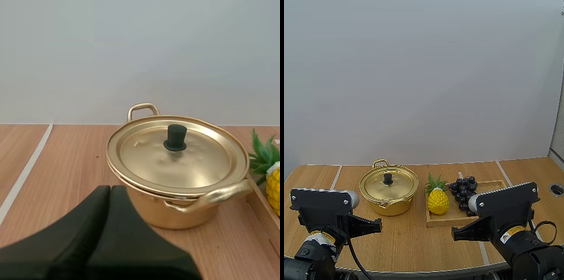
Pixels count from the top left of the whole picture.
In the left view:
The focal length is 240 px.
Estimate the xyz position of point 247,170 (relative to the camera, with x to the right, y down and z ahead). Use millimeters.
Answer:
(115, 33, 255)

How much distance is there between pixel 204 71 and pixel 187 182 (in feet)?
0.913

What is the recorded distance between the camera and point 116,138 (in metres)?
0.308

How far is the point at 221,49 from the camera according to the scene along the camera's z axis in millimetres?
426

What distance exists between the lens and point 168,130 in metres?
0.279

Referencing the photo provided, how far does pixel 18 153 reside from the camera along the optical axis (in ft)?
1.309

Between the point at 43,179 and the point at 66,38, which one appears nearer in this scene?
the point at 43,179

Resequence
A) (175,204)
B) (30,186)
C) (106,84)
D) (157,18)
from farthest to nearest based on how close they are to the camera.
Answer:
1. (106,84)
2. (157,18)
3. (30,186)
4. (175,204)

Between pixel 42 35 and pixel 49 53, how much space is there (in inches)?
1.24

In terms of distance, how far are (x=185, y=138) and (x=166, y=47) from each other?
0.199 metres

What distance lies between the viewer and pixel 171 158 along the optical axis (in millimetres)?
268

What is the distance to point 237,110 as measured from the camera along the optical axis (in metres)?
0.495

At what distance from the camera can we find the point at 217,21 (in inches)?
15.70

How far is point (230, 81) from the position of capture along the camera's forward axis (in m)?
0.461

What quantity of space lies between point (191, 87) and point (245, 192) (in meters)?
0.296

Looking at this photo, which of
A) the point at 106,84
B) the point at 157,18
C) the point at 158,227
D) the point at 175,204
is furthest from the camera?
the point at 106,84

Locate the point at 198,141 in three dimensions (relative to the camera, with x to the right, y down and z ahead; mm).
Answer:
(75, 3, 304)

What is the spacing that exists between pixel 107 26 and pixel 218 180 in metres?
0.310

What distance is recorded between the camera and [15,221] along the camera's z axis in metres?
0.279

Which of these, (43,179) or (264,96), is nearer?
(43,179)

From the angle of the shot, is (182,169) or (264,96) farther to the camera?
(264,96)

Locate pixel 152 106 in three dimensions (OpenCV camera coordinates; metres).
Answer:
(0.019, -0.053, 0.369)

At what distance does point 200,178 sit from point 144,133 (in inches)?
4.33
